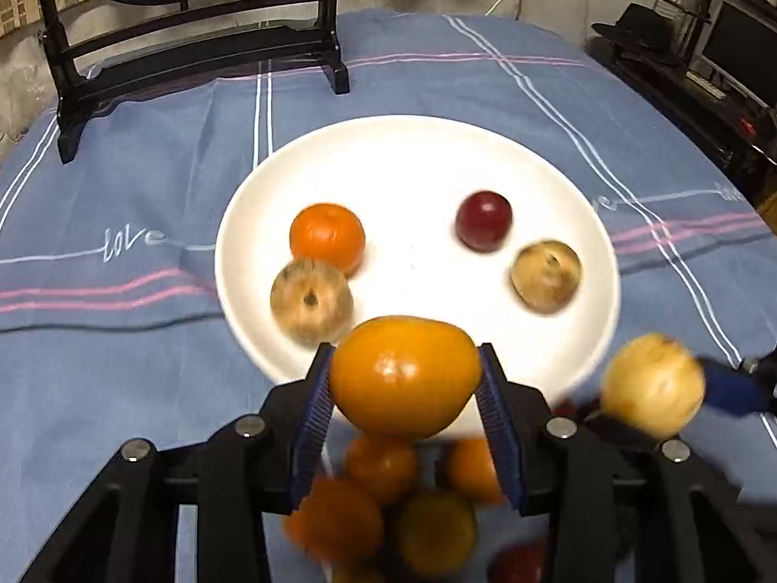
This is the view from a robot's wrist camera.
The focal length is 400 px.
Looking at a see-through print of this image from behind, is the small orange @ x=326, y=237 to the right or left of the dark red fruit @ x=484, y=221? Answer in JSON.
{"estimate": "right"}
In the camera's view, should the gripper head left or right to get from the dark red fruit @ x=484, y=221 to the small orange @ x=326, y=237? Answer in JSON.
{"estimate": "left"}
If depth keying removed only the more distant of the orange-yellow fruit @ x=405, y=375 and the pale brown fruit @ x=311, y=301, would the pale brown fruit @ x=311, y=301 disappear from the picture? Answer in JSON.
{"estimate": "yes"}
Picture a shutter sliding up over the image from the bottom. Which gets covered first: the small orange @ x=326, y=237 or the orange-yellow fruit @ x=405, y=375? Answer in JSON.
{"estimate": "the orange-yellow fruit"}
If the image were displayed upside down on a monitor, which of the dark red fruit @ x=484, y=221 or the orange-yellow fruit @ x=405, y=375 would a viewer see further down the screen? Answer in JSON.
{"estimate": "the dark red fruit"}
